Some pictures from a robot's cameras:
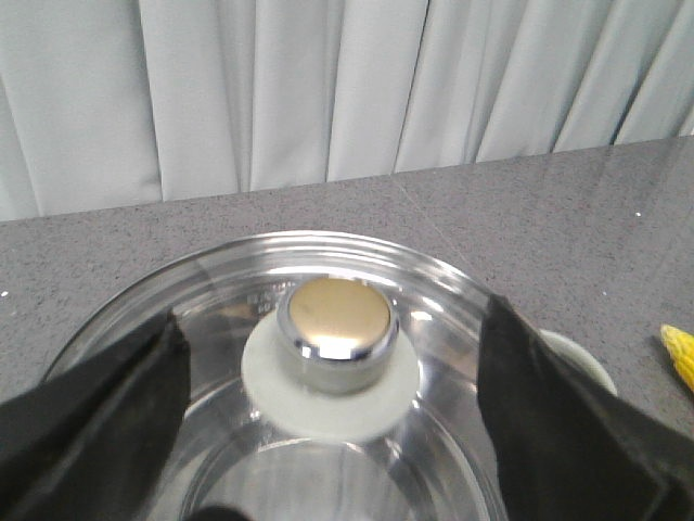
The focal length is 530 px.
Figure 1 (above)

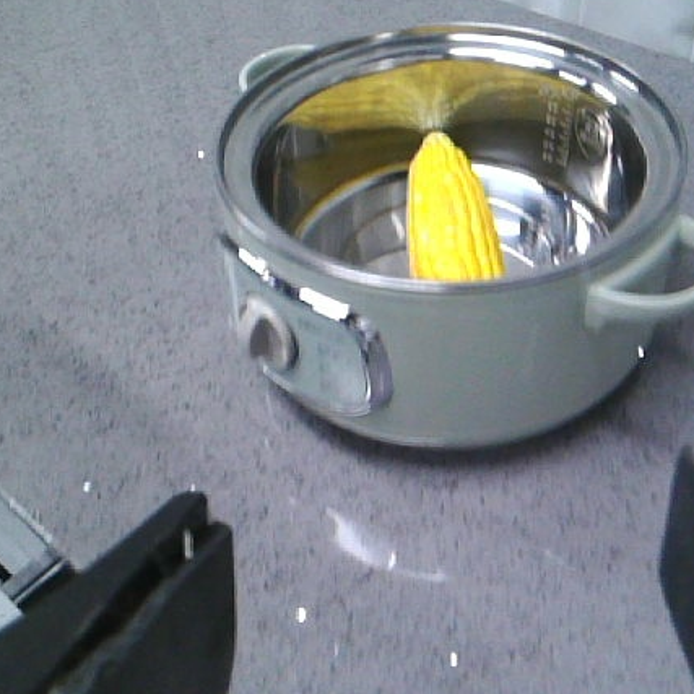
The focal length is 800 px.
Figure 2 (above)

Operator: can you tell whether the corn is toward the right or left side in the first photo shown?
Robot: right
